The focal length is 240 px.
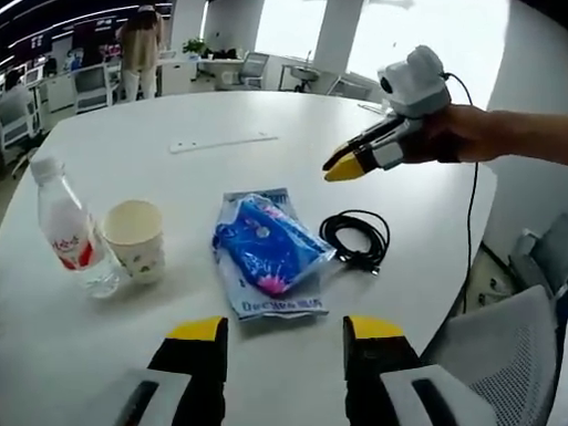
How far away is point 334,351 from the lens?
216 mm

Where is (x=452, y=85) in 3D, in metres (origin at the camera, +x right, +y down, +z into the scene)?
(1.700, -1.302, 1.651)

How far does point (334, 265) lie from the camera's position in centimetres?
31.2

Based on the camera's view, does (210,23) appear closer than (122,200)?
No

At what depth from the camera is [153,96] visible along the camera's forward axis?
2.210m

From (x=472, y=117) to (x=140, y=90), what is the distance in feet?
9.663

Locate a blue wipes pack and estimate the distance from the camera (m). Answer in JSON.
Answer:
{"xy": [266, 249], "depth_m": 0.278}

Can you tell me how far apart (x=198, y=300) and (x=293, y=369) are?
126 mm

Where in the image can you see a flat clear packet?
[268, 304]

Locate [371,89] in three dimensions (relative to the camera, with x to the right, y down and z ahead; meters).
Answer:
(1.015, -1.450, 2.322)

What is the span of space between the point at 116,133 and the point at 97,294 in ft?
1.740

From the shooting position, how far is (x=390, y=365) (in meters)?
0.064

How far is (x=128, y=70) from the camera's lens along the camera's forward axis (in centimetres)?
176.9

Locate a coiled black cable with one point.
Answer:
(357, 237)

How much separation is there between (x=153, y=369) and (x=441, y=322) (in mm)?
349

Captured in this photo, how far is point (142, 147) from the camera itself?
0.473 metres

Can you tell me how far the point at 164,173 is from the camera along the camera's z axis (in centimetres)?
40.5

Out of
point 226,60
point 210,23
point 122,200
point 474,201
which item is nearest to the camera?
point 122,200

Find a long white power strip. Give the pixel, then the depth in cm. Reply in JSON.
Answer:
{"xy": [221, 142], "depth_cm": 54.3}

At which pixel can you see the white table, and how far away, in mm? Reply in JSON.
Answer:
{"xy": [202, 174], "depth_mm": 425}

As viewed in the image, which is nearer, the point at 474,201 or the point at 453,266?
the point at 453,266

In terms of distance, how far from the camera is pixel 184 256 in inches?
10.90

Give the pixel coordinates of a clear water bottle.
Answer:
(66, 224)
